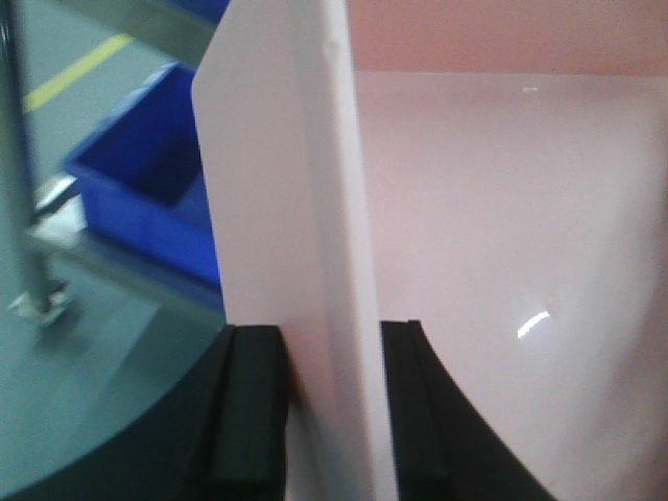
Could you figure out which of the point at (612,28) and the point at (266,401) is farther away?
[1] the point at (612,28) [2] the point at (266,401)
[1]
Are the camera and the point at (546,367) separated by more than 30 centimetres?
[1] No [2] Yes
[1]
Report the depth value at the point at (89,326).
[1] 238 centimetres [2] 123 centimetres [3] 64 centimetres
[2]
Taking depth into account, what's the distance between the point at (327,382) and the point at (546,367)?
[1] 16 centimetres [2] 27 centimetres
[1]
Along the viewing direction, how far away is the point at (145,461)?
[1] 4 centimetres [2] 2 centimetres [3] 7 centimetres
[3]
Okay, the point at (515,309) versus the point at (327,382): which one's closer to the camera?
[1] the point at (515,309) [2] the point at (327,382)
[2]
